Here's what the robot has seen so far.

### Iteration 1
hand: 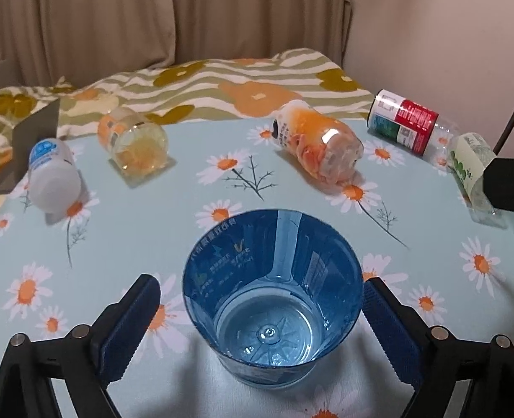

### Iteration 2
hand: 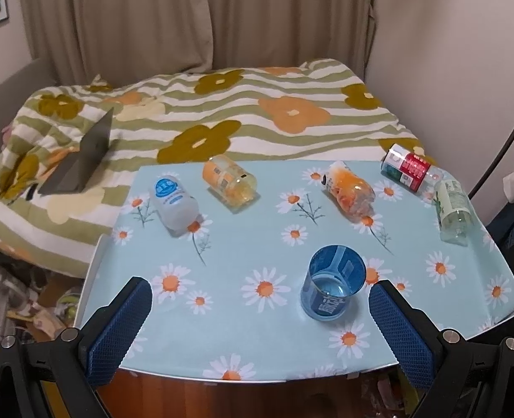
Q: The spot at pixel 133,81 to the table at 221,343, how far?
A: Approximately 1.694 m
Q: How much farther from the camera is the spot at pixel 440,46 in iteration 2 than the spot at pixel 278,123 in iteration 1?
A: 0.443 m
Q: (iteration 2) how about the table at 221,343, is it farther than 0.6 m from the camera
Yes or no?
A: No
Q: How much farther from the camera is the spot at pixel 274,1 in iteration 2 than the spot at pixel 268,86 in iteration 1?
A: 0.224 m
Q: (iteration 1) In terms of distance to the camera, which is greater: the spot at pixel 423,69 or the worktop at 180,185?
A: The spot at pixel 423,69
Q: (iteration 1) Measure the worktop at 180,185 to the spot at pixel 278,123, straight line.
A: Approximately 0.117 m
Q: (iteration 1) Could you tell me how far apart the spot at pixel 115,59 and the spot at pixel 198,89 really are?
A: Approximately 0.817 m
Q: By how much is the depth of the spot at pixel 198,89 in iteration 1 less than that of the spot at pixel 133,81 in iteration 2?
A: 0.608 m
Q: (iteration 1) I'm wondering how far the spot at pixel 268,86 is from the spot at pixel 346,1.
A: Approximately 0.805 m
